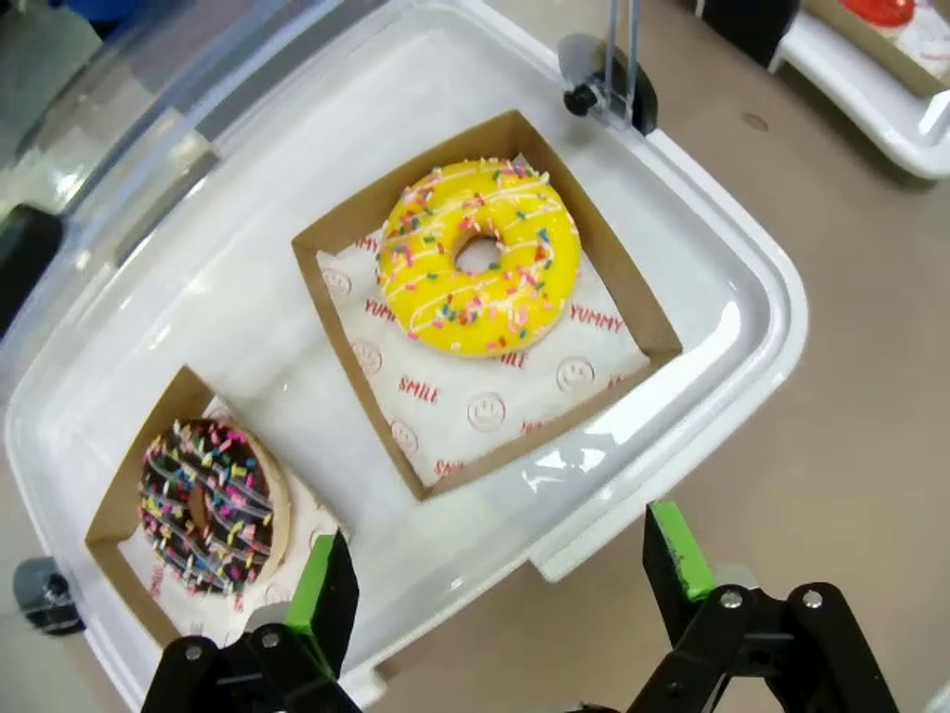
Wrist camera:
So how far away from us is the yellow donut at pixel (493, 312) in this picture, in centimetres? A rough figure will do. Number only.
22
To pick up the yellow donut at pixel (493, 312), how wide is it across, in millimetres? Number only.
90
